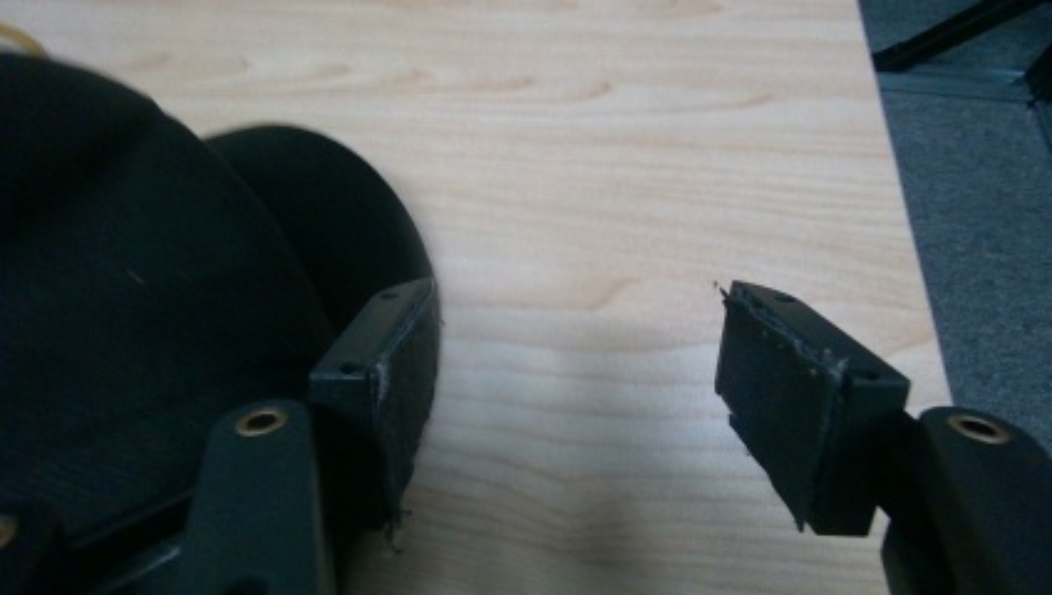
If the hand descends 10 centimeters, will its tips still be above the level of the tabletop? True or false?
False
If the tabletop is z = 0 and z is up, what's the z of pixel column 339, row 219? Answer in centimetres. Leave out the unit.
1.7
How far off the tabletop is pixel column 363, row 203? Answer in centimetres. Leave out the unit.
1.5
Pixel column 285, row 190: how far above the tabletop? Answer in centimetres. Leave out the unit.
2.3
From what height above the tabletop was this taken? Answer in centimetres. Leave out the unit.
15.4
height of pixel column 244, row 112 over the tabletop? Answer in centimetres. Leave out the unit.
0.0
